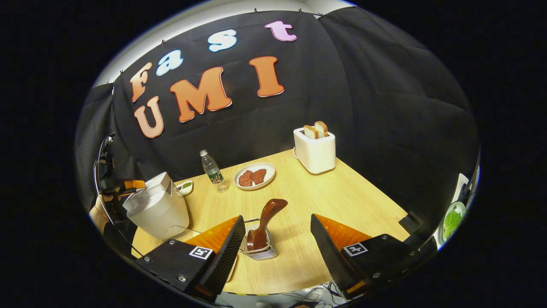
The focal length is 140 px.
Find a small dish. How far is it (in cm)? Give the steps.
Pixel: (253, 167)
Endpoints: (234, 183), (275, 169)
Apparent span = sqrt((275 - 234)^2 + (183 - 169)^2) = 43 px
Physical span ≈ 21.2 cm
Distance = focal length * physical span / apparent span = 140 * 21.2 / 43 = 69.0 cm
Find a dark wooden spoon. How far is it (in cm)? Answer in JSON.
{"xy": [276, 204], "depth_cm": 20.1}
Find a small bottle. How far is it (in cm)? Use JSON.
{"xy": [211, 169], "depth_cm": 54.5}
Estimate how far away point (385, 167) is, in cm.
67.6
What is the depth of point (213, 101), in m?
0.702
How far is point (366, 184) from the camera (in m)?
0.409
